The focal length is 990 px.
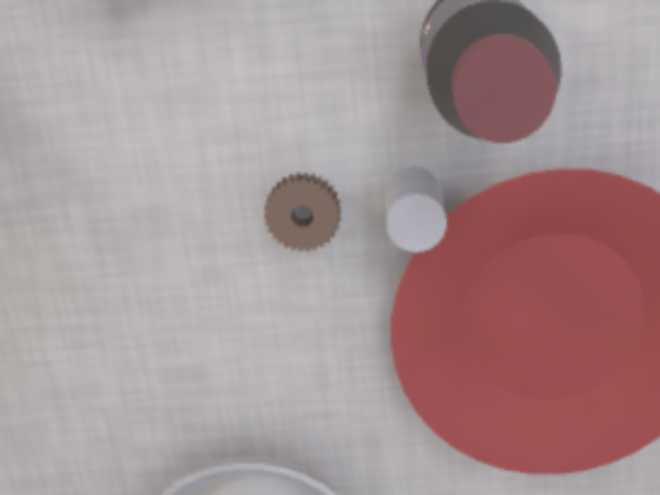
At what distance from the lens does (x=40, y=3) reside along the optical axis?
15.43 inches

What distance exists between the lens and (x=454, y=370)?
0.426 meters

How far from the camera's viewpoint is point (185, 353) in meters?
0.439

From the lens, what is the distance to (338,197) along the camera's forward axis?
1.350 ft

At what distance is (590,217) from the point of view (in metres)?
0.398

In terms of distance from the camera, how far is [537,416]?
433 millimetres

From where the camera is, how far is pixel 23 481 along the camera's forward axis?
466 millimetres

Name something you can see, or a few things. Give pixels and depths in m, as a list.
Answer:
- bottle (488, 64): 0.290 m
- cylinder (416, 209): 0.370 m
- gear (309, 197): 0.401 m
- plate (559, 321): 0.421 m
